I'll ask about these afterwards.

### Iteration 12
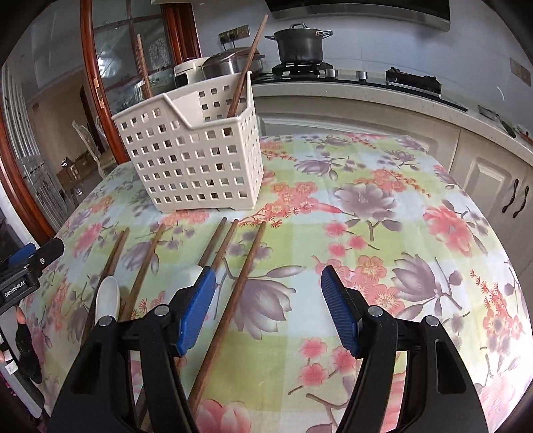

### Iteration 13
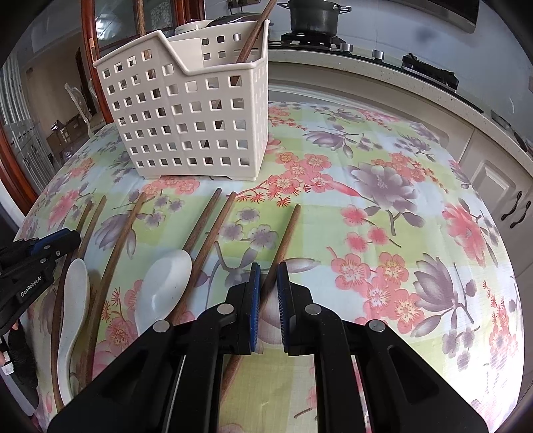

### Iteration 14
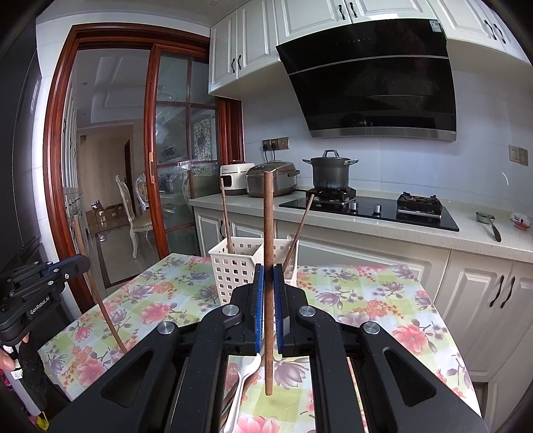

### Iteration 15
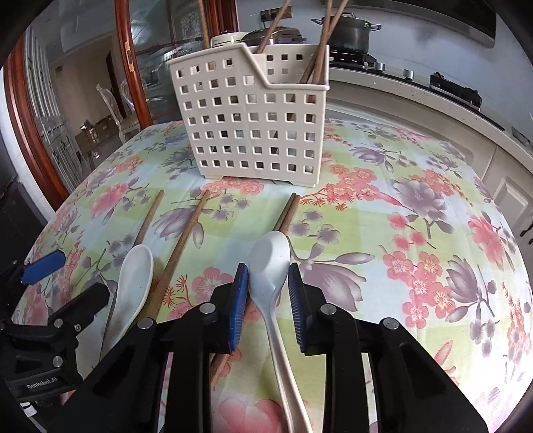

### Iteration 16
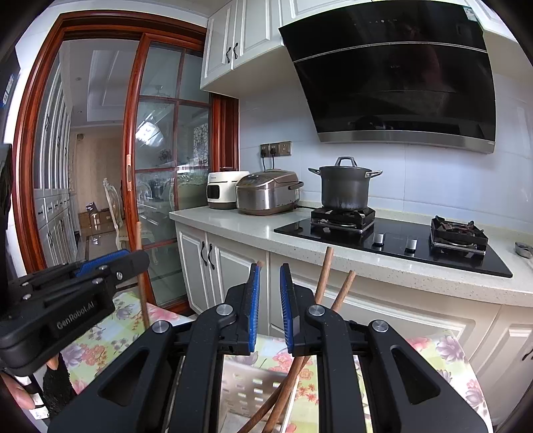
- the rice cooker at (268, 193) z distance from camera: 962mm
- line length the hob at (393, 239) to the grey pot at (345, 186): 251mm
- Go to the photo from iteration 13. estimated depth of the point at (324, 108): 327mm
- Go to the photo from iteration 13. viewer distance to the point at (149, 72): 109mm
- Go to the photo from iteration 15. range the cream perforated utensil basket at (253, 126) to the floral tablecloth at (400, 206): 172mm
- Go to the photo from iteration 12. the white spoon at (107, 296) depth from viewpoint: 147mm
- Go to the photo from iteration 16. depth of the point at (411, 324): 386mm
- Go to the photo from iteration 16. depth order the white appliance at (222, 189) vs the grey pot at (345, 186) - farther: the white appliance
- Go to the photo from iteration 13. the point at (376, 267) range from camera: 133mm
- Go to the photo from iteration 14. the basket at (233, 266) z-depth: 347mm
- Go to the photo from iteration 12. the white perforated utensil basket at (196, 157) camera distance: 194mm
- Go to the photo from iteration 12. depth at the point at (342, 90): 450mm
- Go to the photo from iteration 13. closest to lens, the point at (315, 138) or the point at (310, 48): the point at (315, 138)
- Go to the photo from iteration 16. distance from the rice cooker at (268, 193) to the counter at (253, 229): 272mm
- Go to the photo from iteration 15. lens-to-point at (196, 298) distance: 139mm
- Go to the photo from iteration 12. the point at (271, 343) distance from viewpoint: 127mm
